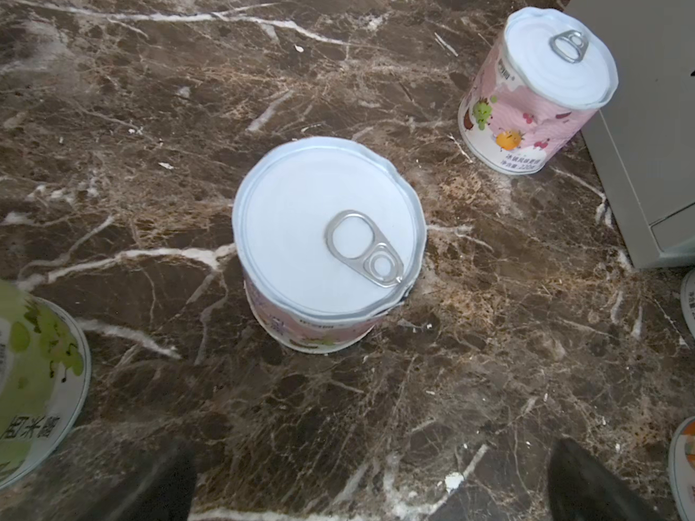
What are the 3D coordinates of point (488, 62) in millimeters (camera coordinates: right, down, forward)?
(88, -116, 217)

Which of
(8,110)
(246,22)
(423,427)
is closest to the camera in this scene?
(423,427)

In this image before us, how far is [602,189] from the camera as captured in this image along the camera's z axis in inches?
10.02

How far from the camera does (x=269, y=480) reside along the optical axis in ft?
0.520

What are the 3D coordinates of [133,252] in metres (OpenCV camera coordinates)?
(-0.105, -0.004, 0.184)

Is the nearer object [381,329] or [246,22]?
[381,329]

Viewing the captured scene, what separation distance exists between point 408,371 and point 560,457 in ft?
0.331

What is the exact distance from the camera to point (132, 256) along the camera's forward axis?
0.183m

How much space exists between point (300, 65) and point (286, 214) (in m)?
0.155

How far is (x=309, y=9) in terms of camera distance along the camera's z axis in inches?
10.52

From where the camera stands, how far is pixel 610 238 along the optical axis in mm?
239

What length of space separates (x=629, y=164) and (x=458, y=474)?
0.223 metres

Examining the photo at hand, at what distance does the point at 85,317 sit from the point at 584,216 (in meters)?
0.300

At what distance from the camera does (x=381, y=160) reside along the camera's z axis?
15.2 centimetres

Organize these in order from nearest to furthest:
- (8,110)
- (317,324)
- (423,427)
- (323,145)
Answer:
(317,324), (323,145), (423,427), (8,110)

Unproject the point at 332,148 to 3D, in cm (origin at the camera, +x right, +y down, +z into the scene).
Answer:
(-0.6, -4.4, 15.0)

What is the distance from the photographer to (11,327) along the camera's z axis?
0.395 ft

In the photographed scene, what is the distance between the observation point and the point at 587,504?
75 millimetres

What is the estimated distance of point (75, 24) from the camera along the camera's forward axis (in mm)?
226

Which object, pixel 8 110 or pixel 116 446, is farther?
pixel 8 110

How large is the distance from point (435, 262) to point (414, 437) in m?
0.090

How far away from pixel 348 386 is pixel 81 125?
0.194 m

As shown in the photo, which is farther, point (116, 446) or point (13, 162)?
point (13, 162)
